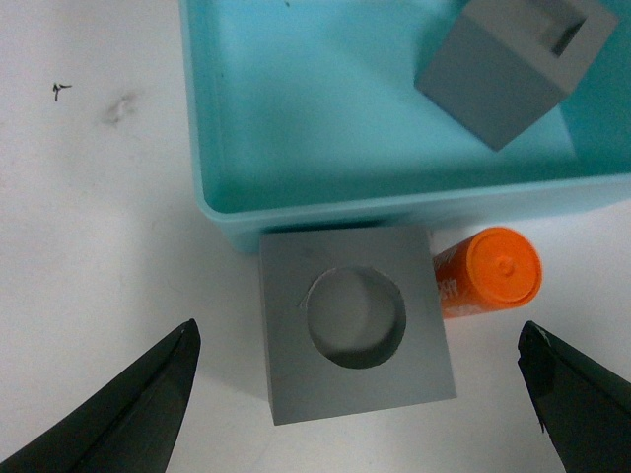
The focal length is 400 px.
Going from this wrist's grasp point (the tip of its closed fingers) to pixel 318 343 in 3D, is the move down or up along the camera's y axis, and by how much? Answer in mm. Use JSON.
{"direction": "down", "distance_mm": 27}

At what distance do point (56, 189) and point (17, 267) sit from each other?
56mm

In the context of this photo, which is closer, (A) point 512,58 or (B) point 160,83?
(A) point 512,58

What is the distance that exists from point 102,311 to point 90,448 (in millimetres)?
213

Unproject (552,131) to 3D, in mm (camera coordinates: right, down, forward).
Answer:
(201, -94, 331)

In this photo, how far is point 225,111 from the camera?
293mm

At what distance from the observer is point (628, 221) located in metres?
0.328

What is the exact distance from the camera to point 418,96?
0.325 meters

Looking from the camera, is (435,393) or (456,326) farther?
(456,326)

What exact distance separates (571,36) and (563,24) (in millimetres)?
16

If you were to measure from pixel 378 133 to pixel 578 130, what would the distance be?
0.551 ft

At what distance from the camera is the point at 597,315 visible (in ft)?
0.985

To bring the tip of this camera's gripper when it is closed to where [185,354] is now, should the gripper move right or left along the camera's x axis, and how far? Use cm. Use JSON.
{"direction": "left", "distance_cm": 3.9}

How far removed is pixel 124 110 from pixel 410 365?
0.857ft

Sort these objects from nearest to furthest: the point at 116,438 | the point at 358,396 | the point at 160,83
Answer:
the point at 116,438
the point at 358,396
the point at 160,83

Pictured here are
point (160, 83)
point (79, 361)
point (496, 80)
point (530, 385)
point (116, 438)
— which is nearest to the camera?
point (116, 438)

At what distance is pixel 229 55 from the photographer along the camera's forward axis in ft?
1.005

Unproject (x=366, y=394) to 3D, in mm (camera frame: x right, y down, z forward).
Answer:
(24, 71, 182)

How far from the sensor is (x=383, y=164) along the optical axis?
0.303 meters

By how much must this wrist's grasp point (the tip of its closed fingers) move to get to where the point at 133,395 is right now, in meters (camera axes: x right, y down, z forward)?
(-0.043, 0.007, -0.029)

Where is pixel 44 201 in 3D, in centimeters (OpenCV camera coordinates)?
(-18.1, -2.7, 26.2)

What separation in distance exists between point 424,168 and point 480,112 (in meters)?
0.059

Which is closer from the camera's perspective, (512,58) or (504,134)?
(512,58)

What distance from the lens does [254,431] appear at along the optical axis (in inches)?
9.58

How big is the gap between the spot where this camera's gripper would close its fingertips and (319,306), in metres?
0.092

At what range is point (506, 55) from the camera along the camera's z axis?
9.93 inches

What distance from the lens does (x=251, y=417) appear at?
0.804 ft
